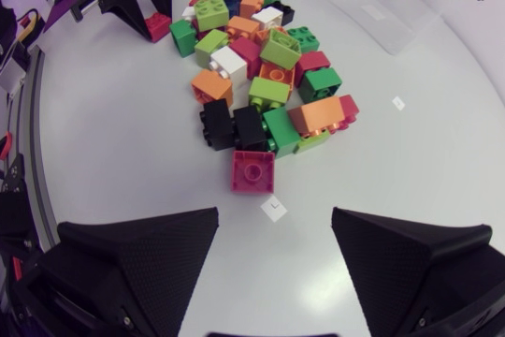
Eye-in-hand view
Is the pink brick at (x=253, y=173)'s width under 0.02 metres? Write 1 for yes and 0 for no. 0
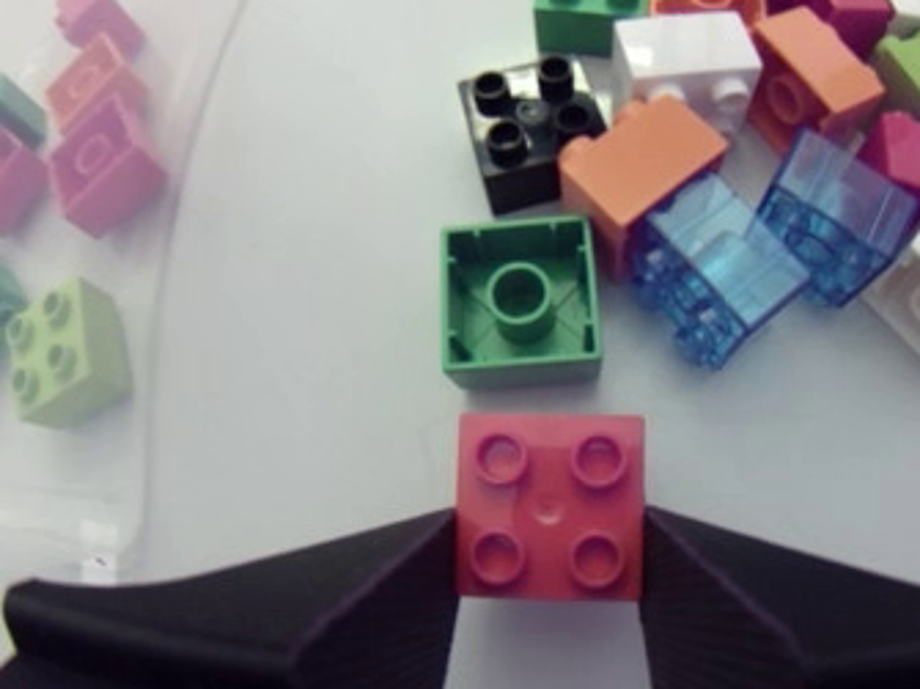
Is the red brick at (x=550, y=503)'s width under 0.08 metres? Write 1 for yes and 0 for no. 1
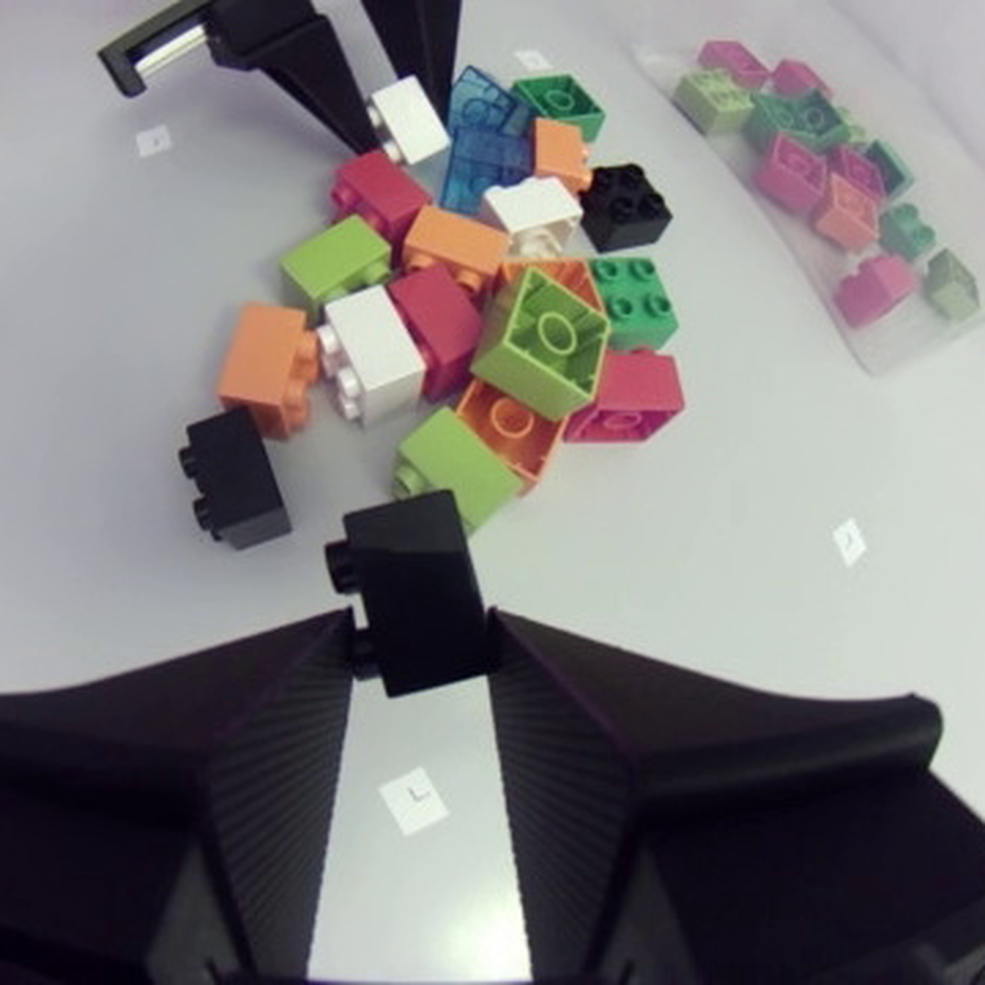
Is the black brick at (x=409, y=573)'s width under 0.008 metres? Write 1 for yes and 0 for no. 0
